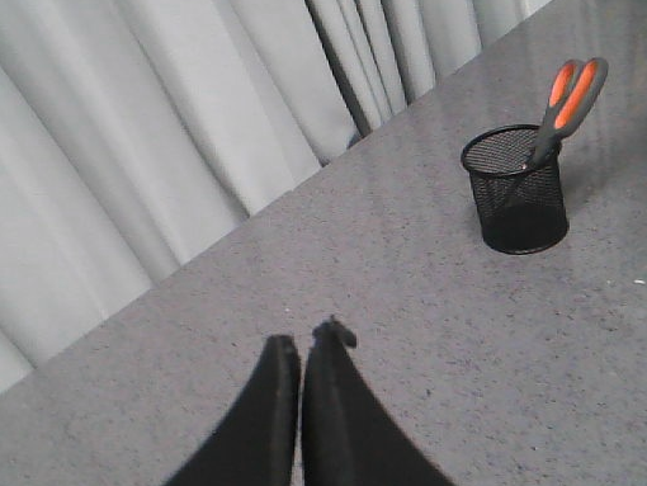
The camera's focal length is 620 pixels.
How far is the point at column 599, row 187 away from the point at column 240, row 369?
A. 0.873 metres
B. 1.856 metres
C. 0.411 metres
C
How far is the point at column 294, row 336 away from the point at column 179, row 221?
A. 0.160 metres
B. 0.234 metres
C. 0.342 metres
B
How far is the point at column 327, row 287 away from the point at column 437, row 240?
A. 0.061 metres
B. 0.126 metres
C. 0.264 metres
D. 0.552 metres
B
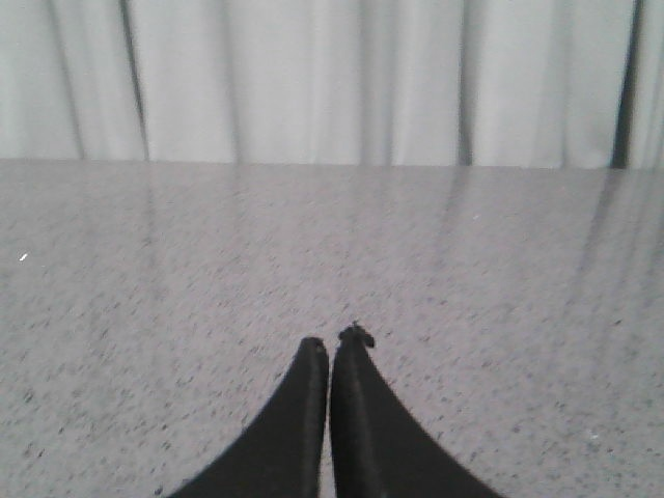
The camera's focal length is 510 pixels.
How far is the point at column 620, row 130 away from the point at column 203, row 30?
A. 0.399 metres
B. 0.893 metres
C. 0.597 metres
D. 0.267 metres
C
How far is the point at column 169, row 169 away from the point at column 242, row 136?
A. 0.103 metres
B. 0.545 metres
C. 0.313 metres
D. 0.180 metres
A
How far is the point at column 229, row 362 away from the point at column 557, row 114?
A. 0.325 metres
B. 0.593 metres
B
